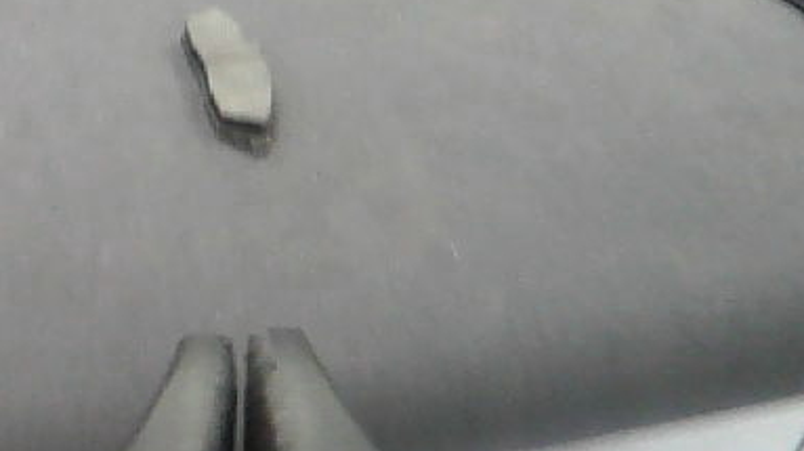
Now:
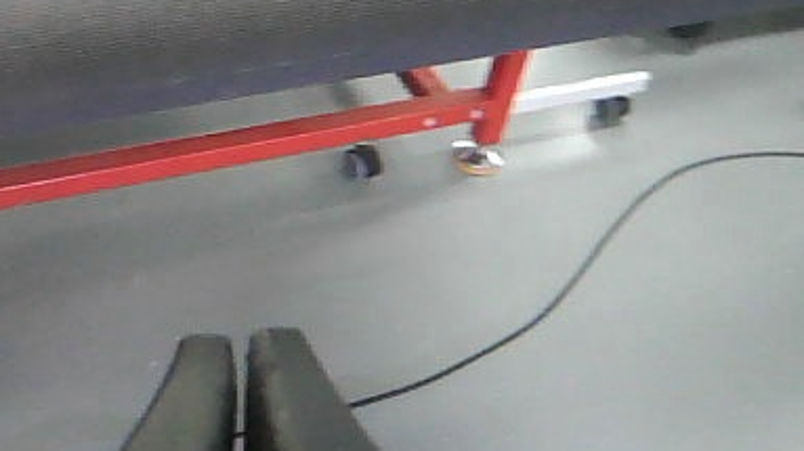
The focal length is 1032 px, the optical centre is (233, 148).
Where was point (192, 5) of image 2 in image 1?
[541, 350]
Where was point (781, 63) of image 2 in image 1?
out of view
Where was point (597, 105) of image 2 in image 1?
hidden
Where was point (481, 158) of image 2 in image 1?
hidden
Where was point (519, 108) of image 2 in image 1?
hidden
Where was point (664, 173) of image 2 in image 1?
out of view
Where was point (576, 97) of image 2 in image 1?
hidden
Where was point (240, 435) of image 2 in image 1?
on the gripper
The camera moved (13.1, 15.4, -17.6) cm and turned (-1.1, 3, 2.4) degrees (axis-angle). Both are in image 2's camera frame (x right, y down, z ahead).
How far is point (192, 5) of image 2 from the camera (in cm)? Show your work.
In image 1: (541, 350)
Lens distortion: small
With the camera's turn undone = (541, 350) rotated by (1.1, -3, -2.4) degrees = (490, 315)
Shift in y = 315 − 5 = 310 px
Pixels from centre = 315 − 148 = 167 px
Depth = (focal length × move down − pixels from centre × move ahead) / shift = (1032 × 15.4 − 167 × (-17.6)) / 310 = (15892.8 − (-2939.2)) / 310 = 18832 / 310 = 60.7 cm
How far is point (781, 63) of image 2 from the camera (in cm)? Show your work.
In image 1: out of view, so can't triangulate
Depth by eye ≈ 202.5 cm
